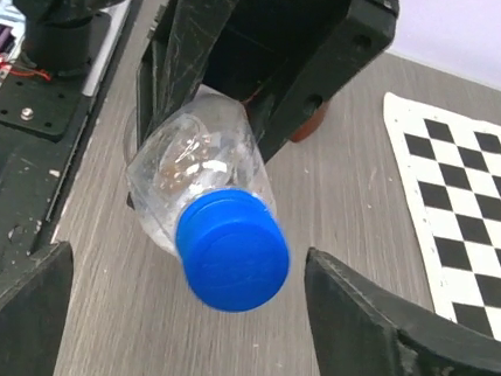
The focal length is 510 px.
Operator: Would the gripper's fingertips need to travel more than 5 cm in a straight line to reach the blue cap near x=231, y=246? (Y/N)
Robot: N
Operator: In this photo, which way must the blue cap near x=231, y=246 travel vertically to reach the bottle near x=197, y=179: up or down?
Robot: up
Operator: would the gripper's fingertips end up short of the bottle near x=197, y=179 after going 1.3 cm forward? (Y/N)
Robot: Y
